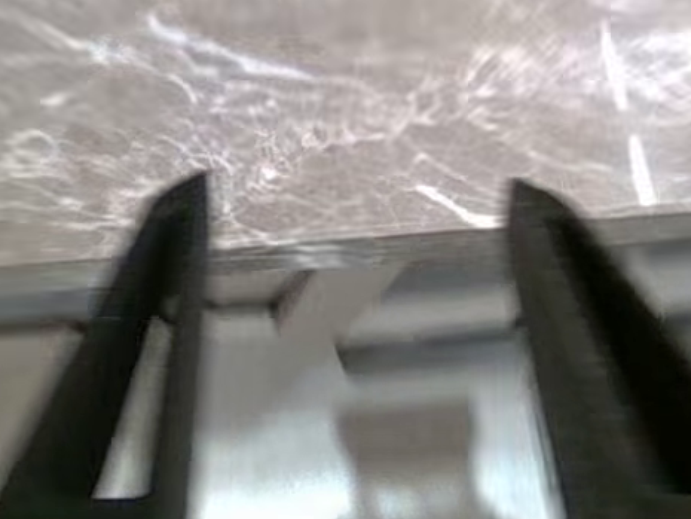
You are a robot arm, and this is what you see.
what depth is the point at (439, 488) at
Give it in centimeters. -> 121.0
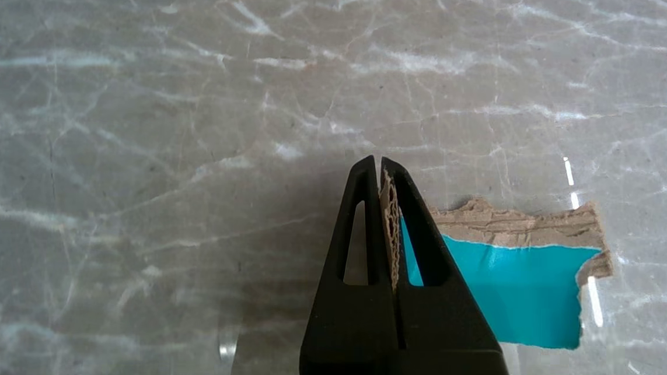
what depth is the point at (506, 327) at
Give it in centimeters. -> 12.8
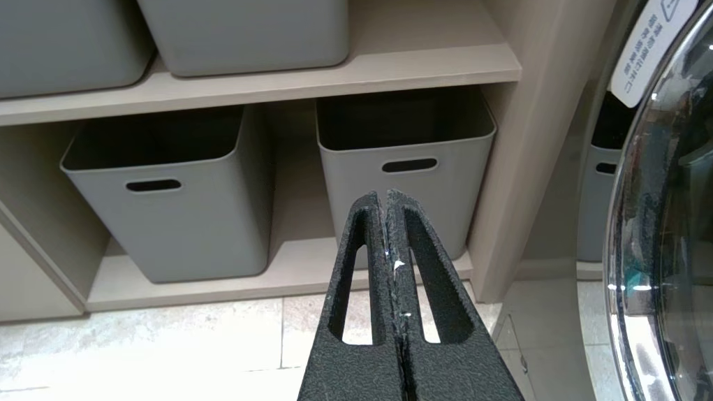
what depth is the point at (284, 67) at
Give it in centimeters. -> 56.1
